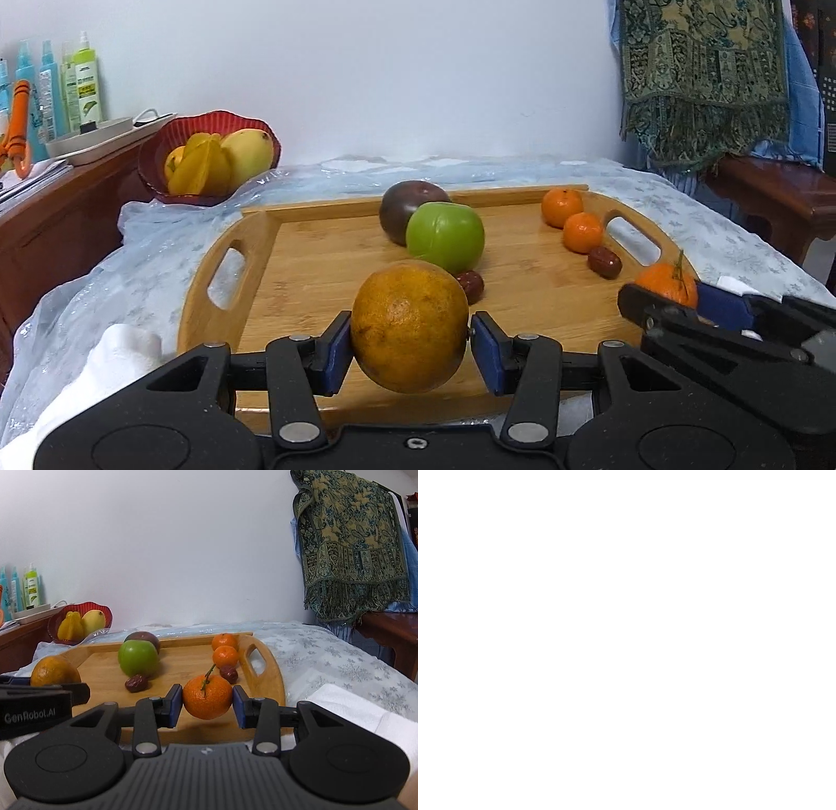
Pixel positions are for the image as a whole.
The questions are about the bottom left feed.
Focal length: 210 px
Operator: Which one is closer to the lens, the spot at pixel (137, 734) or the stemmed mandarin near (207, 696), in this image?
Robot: The spot at pixel (137, 734)
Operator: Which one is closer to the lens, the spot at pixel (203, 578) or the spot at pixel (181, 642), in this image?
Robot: The spot at pixel (181, 642)
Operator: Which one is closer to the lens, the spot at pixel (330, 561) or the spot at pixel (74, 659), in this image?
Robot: The spot at pixel (74, 659)
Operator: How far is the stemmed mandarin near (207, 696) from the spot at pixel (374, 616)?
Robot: About 69.6 cm
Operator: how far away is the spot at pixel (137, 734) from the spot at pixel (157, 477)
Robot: About 87.2 cm
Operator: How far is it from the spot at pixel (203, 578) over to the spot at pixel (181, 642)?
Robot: About 39.9 cm
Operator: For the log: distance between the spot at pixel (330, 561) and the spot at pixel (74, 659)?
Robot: About 76.4 cm
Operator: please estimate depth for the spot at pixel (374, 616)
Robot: About 52.4 cm
